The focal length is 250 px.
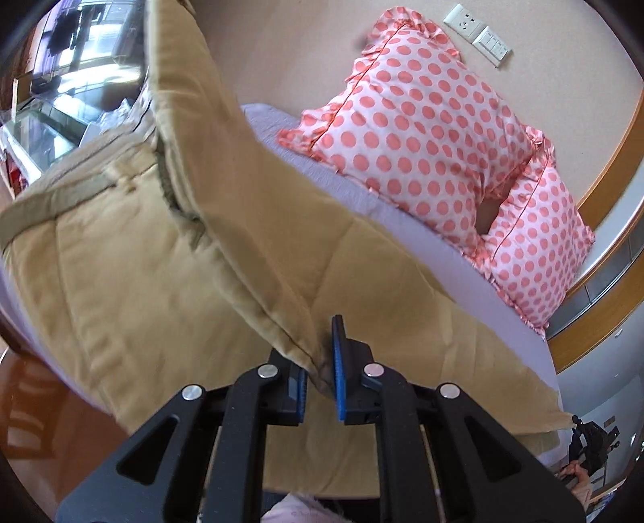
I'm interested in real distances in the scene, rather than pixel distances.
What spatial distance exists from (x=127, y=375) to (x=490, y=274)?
66.8 centimetres

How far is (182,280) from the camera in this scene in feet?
0.45

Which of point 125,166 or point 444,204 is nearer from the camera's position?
point 125,166

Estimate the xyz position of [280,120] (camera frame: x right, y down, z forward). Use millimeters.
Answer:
(-83, -288, 438)

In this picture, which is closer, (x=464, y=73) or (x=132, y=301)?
(x=132, y=301)

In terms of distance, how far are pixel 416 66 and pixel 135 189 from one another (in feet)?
1.71

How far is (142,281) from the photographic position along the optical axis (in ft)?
0.39

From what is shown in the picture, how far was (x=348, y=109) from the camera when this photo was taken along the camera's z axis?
15.20 inches

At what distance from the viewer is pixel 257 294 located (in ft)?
0.28

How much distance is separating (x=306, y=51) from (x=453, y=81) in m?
0.35

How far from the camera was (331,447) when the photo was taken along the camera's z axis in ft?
0.40

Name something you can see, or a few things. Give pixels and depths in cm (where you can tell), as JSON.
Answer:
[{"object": "wall socket", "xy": [464, 22]}, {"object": "glass cabinet", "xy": [60, 93]}, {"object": "lilac bed sheet", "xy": [402, 225], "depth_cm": 40.3}]

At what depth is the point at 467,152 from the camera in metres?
0.42

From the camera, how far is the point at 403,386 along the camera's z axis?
0.07 metres

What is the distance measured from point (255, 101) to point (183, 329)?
0.63 metres

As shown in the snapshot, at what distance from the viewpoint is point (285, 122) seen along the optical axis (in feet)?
1.45

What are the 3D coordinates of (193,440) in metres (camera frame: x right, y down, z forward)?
(-0.035, 0.048, 0.047)

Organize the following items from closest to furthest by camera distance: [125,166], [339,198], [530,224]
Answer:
[125,166]
[339,198]
[530,224]
